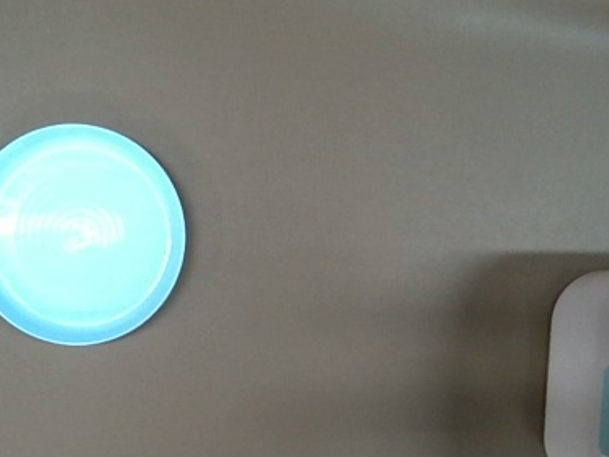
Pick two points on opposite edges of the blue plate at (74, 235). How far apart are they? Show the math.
Actual size: about 18.6 cm
Opposite edges: (74, 125), (74, 344)
Size in the image = 344 - 125 = 219 px
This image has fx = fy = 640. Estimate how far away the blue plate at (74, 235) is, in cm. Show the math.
Distance = focal length * actual size / size in the image = 640 * 18.6 / 219 = 54.4 cm
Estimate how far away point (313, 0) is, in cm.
54.6
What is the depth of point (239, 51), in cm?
54.7
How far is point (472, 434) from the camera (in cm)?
58.8
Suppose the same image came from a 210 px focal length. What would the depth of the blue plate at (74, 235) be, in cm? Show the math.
Distance = focal length * actual size / size in the image = 210 * 18.6 / 219 = 17.8 cm
